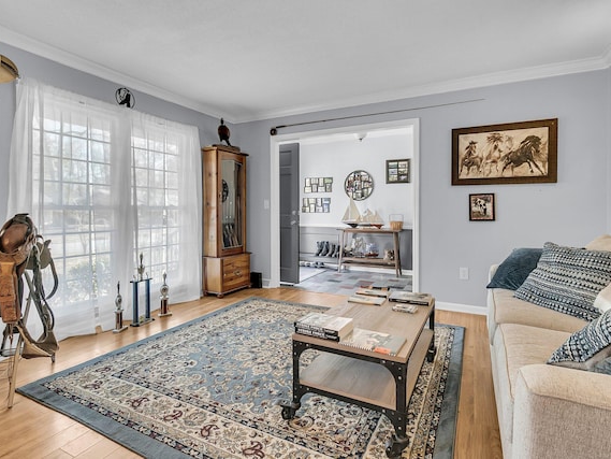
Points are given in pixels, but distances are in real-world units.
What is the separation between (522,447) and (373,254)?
18.0 ft

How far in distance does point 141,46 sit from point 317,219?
195 inches

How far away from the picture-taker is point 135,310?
321 cm

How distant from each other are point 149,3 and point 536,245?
3.94 meters

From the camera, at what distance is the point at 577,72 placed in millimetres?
3218

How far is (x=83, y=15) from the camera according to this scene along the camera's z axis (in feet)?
7.75

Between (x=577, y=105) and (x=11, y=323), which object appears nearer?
(x=11, y=323)

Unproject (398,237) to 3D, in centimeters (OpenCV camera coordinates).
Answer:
(172, 14, 622)

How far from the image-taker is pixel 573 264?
2.07m

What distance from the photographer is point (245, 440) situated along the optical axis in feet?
5.25

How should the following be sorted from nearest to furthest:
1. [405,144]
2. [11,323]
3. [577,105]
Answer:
1. [11,323]
2. [577,105]
3. [405,144]

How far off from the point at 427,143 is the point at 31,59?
382cm

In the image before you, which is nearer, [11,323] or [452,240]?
[11,323]

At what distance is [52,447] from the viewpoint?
1.55 m

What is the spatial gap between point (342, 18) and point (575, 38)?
1.95 meters

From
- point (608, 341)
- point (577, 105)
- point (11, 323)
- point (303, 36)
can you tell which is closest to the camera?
point (608, 341)

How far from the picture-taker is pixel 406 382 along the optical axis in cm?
150

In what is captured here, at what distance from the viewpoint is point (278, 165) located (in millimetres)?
4871

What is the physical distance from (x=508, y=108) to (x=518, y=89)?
19 centimetres

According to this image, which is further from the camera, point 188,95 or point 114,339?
point 188,95

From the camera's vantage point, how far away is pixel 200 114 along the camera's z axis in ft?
14.5

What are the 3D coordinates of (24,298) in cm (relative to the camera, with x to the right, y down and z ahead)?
(-233, 57, 276)

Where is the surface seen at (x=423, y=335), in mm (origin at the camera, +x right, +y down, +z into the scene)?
(833, 752, 2389)
